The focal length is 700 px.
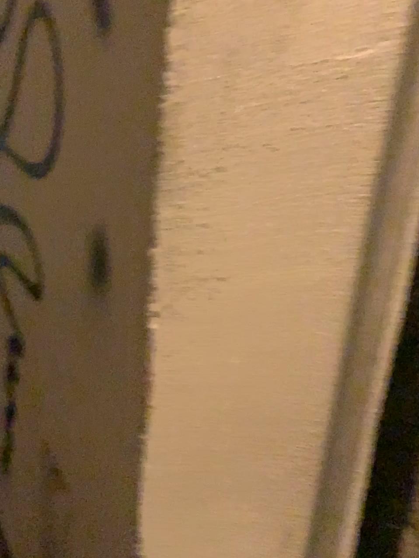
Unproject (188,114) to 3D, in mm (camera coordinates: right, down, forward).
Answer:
(-21, -161, 679)

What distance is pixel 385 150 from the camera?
2.46 ft

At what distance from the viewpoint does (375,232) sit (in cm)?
78

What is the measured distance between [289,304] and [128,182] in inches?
9.1

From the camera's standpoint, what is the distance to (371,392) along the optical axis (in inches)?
33.0

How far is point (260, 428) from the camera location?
33.2 inches

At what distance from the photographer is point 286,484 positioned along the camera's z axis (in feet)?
2.91

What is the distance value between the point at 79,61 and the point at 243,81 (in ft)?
1.01

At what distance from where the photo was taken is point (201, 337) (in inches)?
30.4

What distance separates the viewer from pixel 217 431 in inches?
32.6

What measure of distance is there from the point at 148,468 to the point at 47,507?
0.54m

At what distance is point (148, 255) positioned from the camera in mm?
756

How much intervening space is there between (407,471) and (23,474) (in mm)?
787

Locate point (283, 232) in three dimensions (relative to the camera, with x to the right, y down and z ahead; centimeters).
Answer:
(8, -5, 74)

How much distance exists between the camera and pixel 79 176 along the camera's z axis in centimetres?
94

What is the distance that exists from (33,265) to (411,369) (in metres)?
0.66

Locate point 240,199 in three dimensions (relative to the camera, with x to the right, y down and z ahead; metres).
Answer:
(0.03, -0.08, 0.71)
